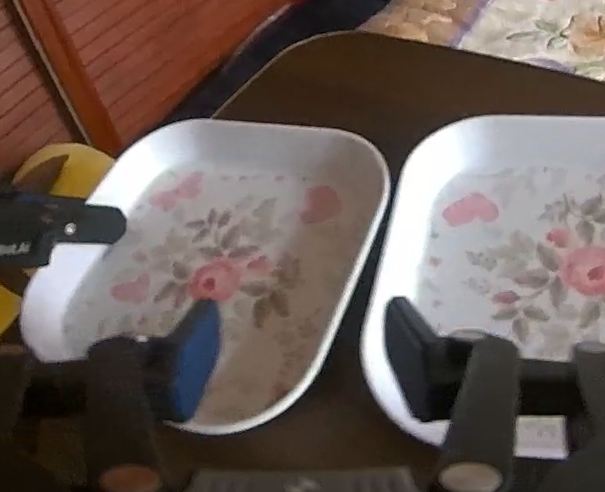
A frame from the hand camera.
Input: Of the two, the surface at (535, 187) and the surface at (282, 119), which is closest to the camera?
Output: the surface at (535, 187)
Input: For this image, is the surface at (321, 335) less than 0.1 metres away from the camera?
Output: no
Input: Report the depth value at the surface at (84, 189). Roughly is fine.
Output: around 0.55 metres
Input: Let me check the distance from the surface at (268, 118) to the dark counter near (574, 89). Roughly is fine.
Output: around 0.16 metres
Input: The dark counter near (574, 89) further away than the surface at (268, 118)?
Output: no
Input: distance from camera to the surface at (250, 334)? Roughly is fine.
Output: around 0.23 metres
